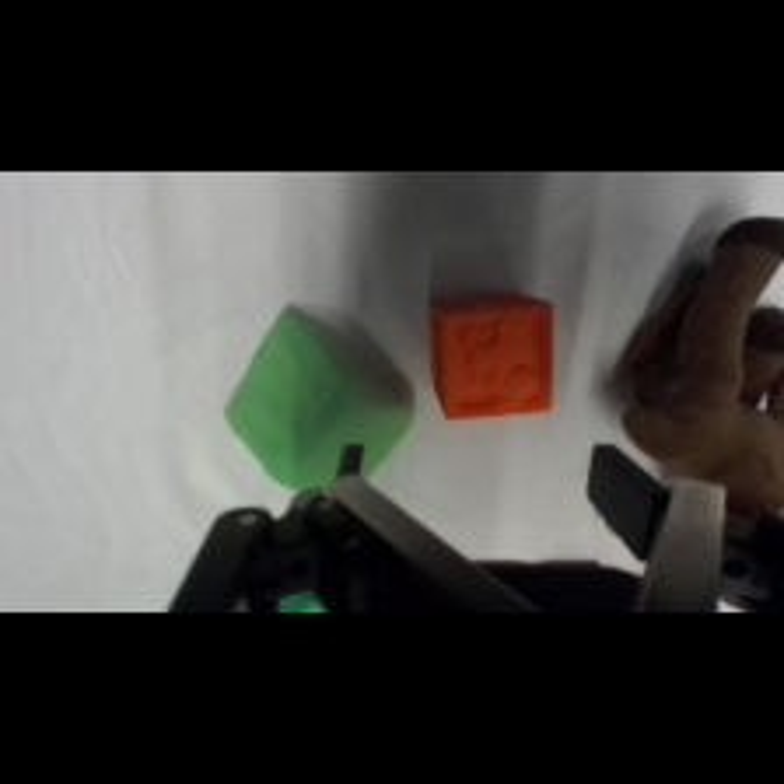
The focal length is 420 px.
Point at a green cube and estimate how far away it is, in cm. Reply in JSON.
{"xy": [306, 397], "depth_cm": 22.4}
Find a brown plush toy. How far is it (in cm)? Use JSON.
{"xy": [701, 372], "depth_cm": 21.4}
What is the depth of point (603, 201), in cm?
24.0
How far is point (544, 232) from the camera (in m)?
0.244
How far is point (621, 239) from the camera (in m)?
0.246
